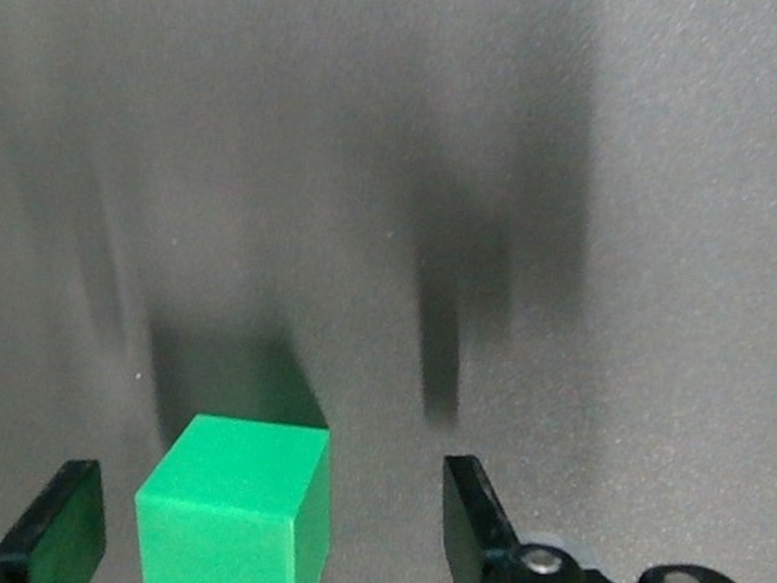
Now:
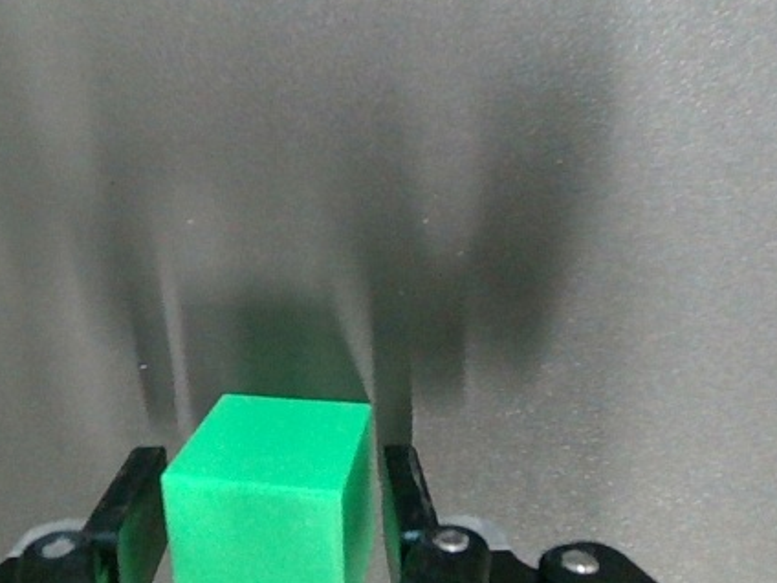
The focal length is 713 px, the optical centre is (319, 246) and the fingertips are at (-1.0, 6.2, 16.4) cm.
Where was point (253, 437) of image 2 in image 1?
[220, 458]
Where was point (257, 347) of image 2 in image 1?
[227, 369]
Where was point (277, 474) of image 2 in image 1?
[238, 496]
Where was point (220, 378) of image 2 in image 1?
[193, 398]
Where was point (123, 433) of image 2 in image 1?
[103, 449]
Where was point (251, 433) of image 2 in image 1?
[219, 455]
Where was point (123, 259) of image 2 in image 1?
[104, 283]
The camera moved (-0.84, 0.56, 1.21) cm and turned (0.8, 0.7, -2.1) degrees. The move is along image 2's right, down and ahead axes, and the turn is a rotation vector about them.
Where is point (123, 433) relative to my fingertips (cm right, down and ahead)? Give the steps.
In image 1: (103, 449)
Lens distortion: too large to triangulate
Estimated depth ≈ 17.2 cm
Right of the camera = (x - centre x) × depth / focal length = (123 - 319) × 17.2 / 713 = -4.7 cm
Down from the camera = (y - centre y) × depth / focal length = (433 - 246) × 17.2 / 713 = 4.5 cm
From the fingertips = (right, down, depth) - fingertips = (-4.7, 4.5, 17.2) - (-1.0, 6.2, 16.4) = (-3.7, -1.7, 0.8) cm
Would closing now pinch that exact spot? maybe
